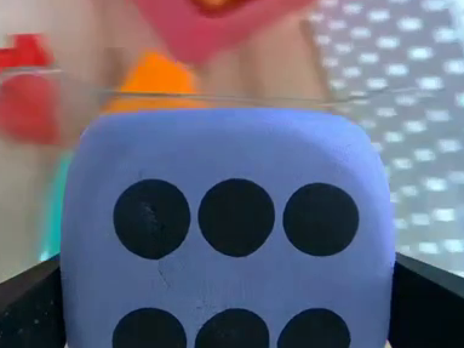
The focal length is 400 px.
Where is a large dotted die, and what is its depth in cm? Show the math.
Position in the image: (229, 235)
Endpoints: (62, 267), (391, 267)
Size in pixels = 391 - 62 = 329 px
Real size ~ 7.6 cm
Distance from the camera = focal length * real size / size in pixels = 400 * 7.6 / 329 = 9.2 cm
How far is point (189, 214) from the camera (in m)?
0.09
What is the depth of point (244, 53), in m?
0.32
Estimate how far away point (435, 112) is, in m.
0.24
